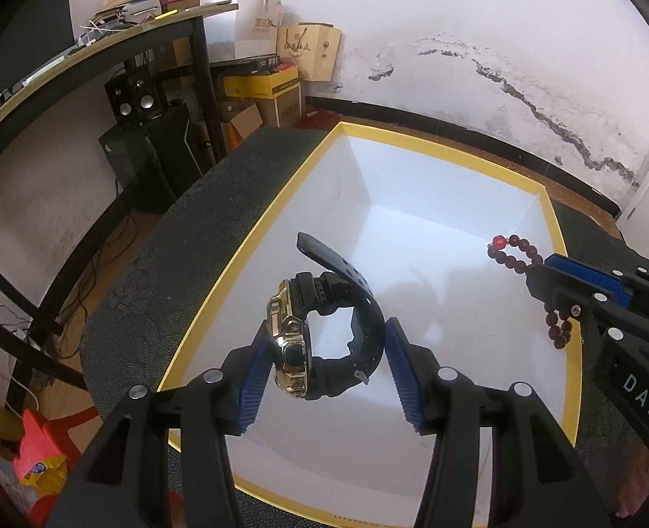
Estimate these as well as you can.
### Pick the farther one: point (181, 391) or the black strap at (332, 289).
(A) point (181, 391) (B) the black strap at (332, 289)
B

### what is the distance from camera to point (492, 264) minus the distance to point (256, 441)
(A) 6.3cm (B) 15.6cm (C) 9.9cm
C

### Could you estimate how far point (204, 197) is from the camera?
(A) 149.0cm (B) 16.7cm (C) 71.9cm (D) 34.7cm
D

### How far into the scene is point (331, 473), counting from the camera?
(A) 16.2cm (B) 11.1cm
A

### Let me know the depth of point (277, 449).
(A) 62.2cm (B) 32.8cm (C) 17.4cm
C

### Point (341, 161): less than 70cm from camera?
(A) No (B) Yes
B

